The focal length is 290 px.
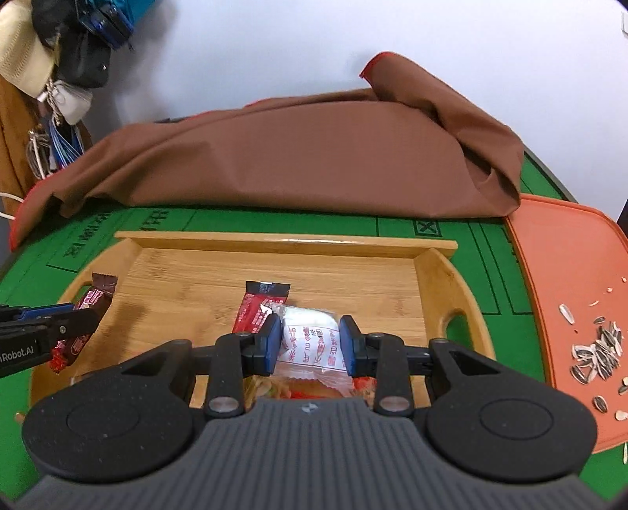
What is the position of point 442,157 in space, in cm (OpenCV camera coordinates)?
(17.5, -12.1, 34.6)

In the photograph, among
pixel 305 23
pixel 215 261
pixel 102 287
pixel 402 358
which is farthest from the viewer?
pixel 305 23

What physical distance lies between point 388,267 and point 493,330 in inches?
4.54

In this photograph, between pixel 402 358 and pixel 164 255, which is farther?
pixel 164 255

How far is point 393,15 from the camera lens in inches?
21.69

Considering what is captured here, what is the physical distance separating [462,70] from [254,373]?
0.860 metres

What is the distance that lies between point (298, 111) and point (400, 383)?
39.1cm

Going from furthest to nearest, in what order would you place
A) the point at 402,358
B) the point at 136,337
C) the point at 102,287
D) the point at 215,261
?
the point at 215,261
the point at 136,337
the point at 102,287
the point at 402,358

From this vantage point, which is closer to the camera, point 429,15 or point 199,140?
point 199,140

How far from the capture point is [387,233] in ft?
1.037

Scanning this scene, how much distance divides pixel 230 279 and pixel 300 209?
0.415 ft

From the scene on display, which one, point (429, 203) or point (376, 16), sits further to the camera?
point (376, 16)

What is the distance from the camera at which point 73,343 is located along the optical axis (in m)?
0.148

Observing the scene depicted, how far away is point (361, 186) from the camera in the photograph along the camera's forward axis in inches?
13.06

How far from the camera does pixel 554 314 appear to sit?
20.9 centimetres

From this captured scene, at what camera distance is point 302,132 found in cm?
36.5

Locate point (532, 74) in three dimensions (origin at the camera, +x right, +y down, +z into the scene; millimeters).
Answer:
(638, -504, 543)

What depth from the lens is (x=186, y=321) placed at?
22.8 cm

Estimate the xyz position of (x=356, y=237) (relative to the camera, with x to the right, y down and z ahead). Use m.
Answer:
(0.043, -0.011, 0.270)

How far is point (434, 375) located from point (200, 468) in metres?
0.072

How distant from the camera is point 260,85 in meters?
0.746

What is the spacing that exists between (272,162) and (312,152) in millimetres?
51

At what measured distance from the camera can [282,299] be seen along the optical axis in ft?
0.693
